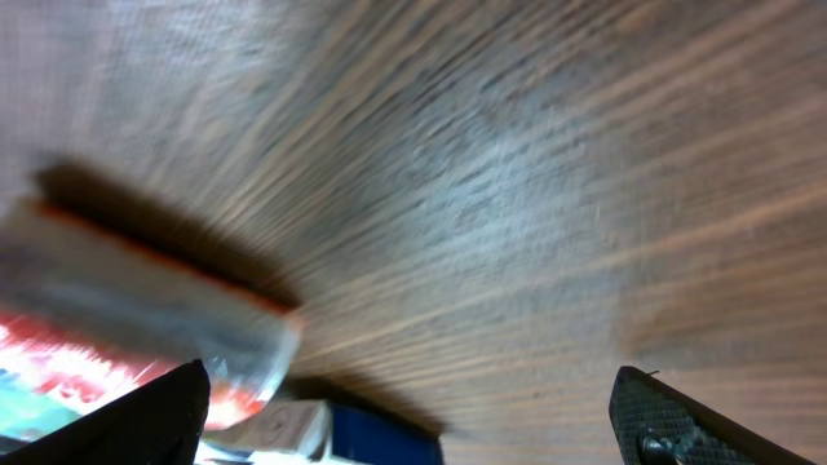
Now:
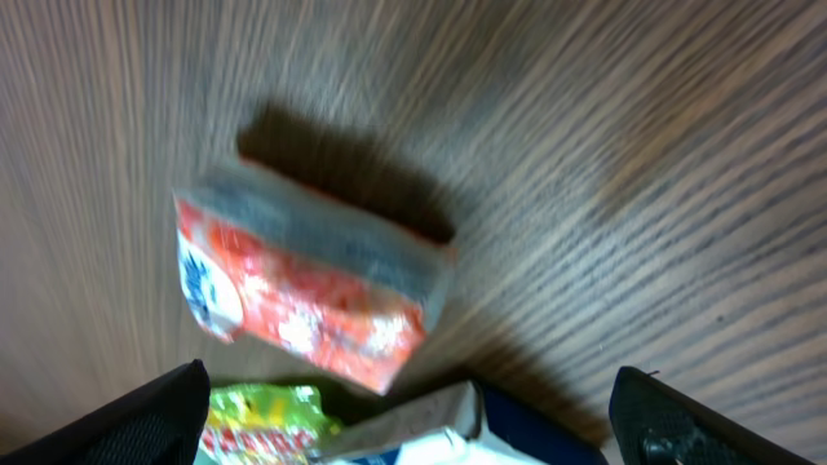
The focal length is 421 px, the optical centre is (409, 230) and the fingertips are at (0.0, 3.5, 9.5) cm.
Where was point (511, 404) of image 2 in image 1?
[360, 415]
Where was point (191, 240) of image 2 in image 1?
out of view
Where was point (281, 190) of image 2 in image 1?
[95, 255]
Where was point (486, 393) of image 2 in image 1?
[336, 413]
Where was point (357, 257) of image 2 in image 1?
[188, 341]
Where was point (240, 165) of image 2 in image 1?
[35, 216]
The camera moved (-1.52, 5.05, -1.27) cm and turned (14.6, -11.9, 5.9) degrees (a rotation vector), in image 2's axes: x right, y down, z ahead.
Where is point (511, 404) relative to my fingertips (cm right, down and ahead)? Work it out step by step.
In image 1: (360, 415)
Lens distortion: small
With the camera's turn undone = (360, 415) rotated by (-14.6, 11.9, -5.9) degrees = (476, 564)
Disparity in y = 564 - 404 = 160 px
Pixels from centre = 564 - 230 = 334 px
Depth = (focal length × move down - pixels from centre × move ahead) / disparity = (421 × 5.05 - 334 × (-1.27)) / 160 = (2126.05 - (-424.18)) / 160 = 2550.23 / 160 = 15.9 cm
Right of the camera = (x - centre x) × depth / focal length = (511 - 409) × 15.9 / 421 = 3.9 cm
Down from the camera = (y - centre y) × depth / focal length = (404 - 230) × 15.9 / 421 = 6.6 cm
Offset = (right, down, depth) - fingertips = (3.9, 6.6, 15.9) - (0.0, 3.5, 9.5) = (3.9, 3.1, 6.4) cm
Would the fingertips close on that exact spot? no
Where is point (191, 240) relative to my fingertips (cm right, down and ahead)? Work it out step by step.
In image 1: out of view, so can't triangulate
Depth ≈ 10.7 cm
Right of the camera = (x - centre x) × depth / focal length = (191 - 409) × 10.7 / 421 = -5.5 cm
Down from the camera = (y - centre y) × depth / focal length = (240 - 230) × 10.7 / 421 = 0.3 cm
Offset = (right, down, depth) - fingertips = (-5.5, 0.3, 10.7) - (0.0, 3.5, 9.5) = (-5.5, -3.2, 1.2) cm
Would the fingertips close on that exact spot? no
